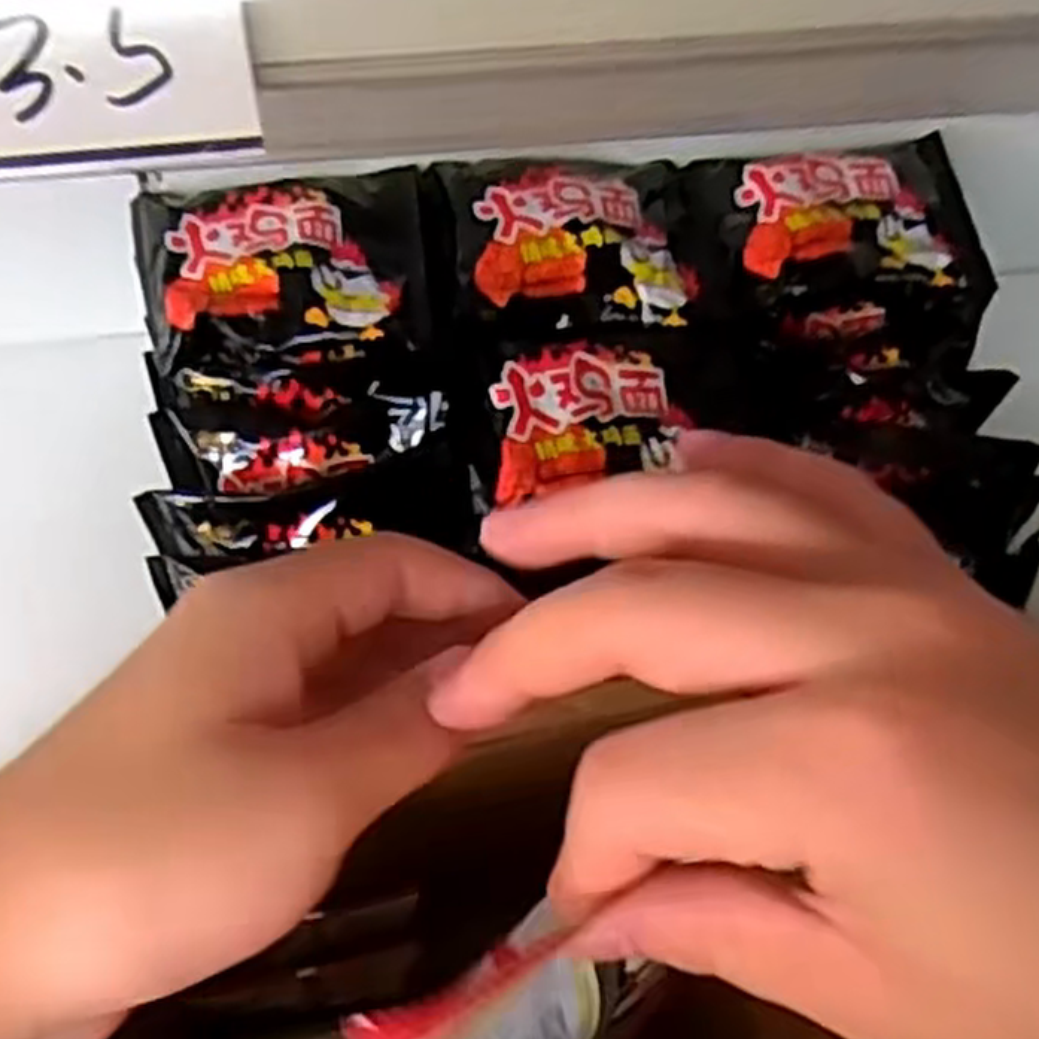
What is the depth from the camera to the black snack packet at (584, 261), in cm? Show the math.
Edge pixels: (453, 272), (697, 272)
True size across the line of sight ≈ 13.8 cm
Size in pixels = 697 - 453 = 244 px
Focal length ≈ 1130 px
Distance = focal length × true size / size in pixels = 1130 × 13.8 / 244 = 63.9 cm
